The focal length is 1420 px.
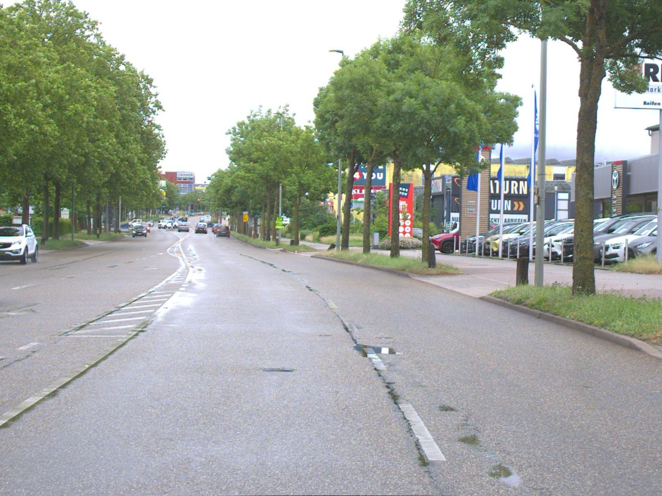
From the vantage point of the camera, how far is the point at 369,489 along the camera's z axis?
855cm

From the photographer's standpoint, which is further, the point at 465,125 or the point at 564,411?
the point at 465,125

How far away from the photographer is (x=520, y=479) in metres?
9.15

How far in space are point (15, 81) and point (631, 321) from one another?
128 ft

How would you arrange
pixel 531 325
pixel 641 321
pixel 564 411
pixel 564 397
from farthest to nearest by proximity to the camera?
pixel 531 325
pixel 641 321
pixel 564 397
pixel 564 411

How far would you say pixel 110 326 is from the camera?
22.3m

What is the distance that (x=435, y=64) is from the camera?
46.3 metres

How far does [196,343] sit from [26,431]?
8.10 m

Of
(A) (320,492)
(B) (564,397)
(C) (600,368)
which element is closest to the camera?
(A) (320,492)

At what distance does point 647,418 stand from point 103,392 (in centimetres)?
509

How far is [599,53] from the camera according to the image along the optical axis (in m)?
24.1

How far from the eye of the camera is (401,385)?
14.3m

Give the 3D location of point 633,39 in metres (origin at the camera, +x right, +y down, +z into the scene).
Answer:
(5.33, -3.66, 24.99)

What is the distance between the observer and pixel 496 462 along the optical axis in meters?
9.83

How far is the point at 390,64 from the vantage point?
1772 inches

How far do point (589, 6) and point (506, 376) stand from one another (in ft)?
38.6

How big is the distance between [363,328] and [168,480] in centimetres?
1337

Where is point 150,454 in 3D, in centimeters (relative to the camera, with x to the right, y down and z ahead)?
(-126, 144, 994)

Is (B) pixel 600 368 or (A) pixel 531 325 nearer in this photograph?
(B) pixel 600 368

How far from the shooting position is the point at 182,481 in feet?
29.4

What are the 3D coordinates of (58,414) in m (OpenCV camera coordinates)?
(-2.30, 1.40, 11.99)

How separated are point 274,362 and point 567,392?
4.10 metres

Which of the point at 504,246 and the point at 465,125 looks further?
the point at 504,246
